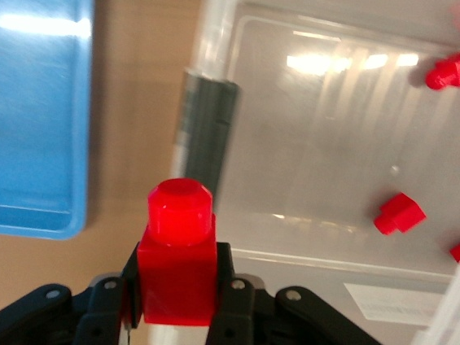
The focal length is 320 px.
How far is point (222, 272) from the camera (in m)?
0.130
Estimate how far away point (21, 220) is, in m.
0.406
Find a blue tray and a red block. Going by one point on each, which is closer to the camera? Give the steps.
Blue tray: at (11, 101), depth ≈ 37.8 cm
Red block: at (179, 251), depth ≈ 12.4 cm
Compare the depths: 12.4 < 37.8
Closer: red block
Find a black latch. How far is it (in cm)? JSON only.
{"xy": [207, 133], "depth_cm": 22.7}
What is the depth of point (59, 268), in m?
0.455
